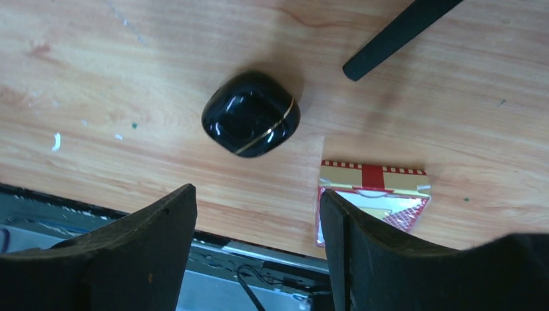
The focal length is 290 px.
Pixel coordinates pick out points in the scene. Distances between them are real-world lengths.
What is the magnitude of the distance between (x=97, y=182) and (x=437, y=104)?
29.8 centimetres

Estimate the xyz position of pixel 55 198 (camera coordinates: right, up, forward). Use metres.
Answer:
(-0.271, -0.053, 0.345)

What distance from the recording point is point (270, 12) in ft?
0.409

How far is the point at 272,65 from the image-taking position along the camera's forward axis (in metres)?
0.145

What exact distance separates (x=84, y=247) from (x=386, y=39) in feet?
0.394

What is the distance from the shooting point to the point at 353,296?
90 mm

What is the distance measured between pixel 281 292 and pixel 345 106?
1.152ft

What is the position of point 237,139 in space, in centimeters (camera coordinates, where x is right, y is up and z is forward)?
(-2.0, 0.9, 15.6)

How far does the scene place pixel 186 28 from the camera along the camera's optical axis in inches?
5.43

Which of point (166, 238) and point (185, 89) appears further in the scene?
point (185, 89)

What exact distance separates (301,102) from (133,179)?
0.187 m

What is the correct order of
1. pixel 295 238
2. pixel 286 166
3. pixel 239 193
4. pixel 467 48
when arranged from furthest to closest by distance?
pixel 295 238 > pixel 239 193 > pixel 286 166 > pixel 467 48

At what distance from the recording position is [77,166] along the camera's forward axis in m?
0.265

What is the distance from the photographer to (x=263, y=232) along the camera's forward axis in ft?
0.958

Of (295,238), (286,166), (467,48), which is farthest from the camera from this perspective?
(295,238)

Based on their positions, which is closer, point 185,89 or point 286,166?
point 185,89

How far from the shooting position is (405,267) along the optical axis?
56mm

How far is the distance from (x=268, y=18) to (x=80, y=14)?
9.9 cm

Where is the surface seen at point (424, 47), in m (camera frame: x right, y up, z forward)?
(0.065, 0.047, 0.124)

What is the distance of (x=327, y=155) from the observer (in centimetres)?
18.7

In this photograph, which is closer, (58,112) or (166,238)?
(166,238)

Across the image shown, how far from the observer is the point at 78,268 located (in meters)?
0.054

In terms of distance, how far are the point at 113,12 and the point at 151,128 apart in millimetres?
82
